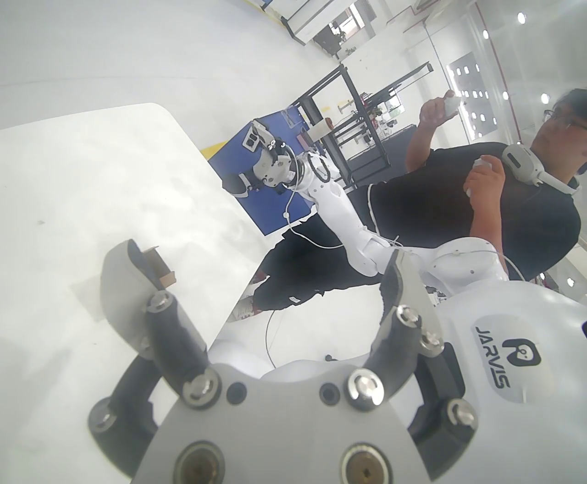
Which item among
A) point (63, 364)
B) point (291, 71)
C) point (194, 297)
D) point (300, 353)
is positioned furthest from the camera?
point (291, 71)

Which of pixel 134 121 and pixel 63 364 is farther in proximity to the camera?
pixel 134 121

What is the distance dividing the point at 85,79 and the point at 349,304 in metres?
3.099

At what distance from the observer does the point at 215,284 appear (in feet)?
1.976

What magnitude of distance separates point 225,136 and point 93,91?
1003mm

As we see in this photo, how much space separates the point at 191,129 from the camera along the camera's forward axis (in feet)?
5.542

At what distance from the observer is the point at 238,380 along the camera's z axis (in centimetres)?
6.0

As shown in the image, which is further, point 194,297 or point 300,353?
point 300,353

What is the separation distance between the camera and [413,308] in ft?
0.291

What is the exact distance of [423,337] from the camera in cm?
8.0

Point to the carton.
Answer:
(161, 268)

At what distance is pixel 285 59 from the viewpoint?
14.284ft

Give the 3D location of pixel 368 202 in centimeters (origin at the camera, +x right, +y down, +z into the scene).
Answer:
(30.6, -14.5, 79.9)

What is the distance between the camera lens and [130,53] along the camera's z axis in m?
1.446

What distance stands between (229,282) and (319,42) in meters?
7.586

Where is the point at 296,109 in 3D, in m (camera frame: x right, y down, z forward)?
(0.060, -0.735, 1.203)

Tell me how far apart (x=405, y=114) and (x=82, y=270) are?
670.5 cm

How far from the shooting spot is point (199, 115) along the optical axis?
1799 mm
